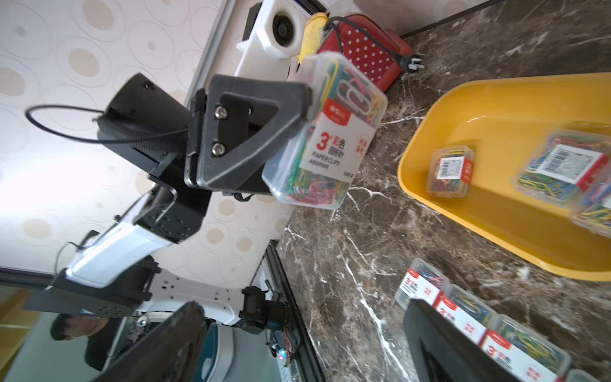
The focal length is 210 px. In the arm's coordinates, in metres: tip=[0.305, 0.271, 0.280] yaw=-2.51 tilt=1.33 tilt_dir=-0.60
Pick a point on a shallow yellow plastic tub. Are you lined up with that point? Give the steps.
Shallow yellow plastic tub: pixel (495, 116)
Spot straight below the gripper: (511, 350)
Error right in the picture ~ 0.105 m (measured parallel to the ground, though from here the point appears left of the landing spot)
Error up in the picture ~ 0.248 m
Picture right, in the arm's axes = (cos(yaw), sin(yaw)) = (cos(-2.51), sin(-2.51)) = (-0.807, -0.590)
Picture up, in the arm's axes = (-sin(yaw), cos(yaw)) = (0.590, -0.807)
Move = error right * picture right + error up * picture up = 0.105 * (-0.807, -0.590) + 0.248 * (0.590, -0.807) = (0.062, -0.262) m
Goal = tip + move = (0.305, 0.271) + (0.062, -0.262) = (0.367, 0.009) m
Distance to move = sqrt(0.062**2 + (-0.262)**2) = 0.269 m
Lined up (within 0.02 m)? 0.269 >= 0.02, so no
